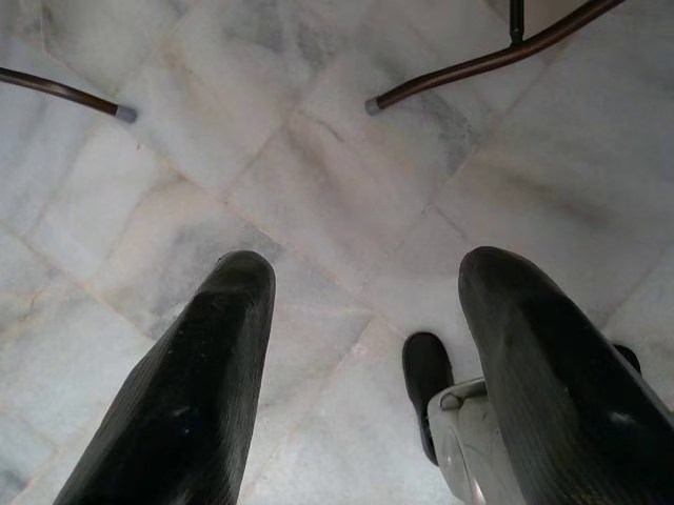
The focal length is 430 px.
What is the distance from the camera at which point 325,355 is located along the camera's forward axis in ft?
2.173

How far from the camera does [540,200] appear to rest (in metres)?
0.666

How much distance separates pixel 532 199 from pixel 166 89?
635 millimetres

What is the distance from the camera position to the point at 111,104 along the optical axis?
2.293 ft

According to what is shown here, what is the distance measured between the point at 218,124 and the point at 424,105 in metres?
0.344

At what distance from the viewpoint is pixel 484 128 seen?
68.3 cm

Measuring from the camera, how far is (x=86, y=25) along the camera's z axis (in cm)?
76.7

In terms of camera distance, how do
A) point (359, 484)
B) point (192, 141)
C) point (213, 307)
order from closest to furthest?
point (213, 307) < point (359, 484) < point (192, 141)

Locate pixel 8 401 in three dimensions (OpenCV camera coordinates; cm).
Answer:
(-54.5, 24.5, 70.1)

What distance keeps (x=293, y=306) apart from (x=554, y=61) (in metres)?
0.576

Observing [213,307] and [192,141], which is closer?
[213,307]

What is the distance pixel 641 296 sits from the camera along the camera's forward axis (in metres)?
0.643

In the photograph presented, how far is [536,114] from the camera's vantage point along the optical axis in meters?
0.680

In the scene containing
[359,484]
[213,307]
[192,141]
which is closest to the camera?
[213,307]

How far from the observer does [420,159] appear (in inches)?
27.00

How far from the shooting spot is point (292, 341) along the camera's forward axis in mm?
669

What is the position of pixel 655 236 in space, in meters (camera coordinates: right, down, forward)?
(0.481, -0.025, 0.649)

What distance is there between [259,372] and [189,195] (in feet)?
2.214

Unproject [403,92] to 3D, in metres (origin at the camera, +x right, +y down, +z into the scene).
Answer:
(0.094, -0.239, 0.634)

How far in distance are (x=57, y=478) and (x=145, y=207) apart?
0.456 m

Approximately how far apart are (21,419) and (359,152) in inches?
27.68

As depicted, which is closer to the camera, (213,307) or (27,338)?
(213,307)

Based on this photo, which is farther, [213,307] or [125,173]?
[125,173]
